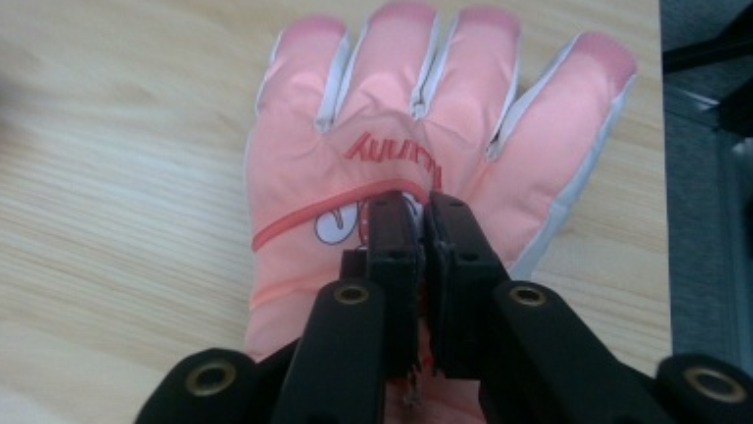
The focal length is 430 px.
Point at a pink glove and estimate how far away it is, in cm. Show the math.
Pixel: (391, 116)
Edge pixels: (247, 179), (583, 183)
Size in pixels = √((583 − 247)² + (183 − 179)²) = 336 px
True size ≈ 11.1 cm
Distance from the camera = focal length × true size ÷ size in pixels = 430 × 11.1 ÷ 336 = 14.2 cm
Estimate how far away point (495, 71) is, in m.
0.166
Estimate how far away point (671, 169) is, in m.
0.943
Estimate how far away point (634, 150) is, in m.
0.194
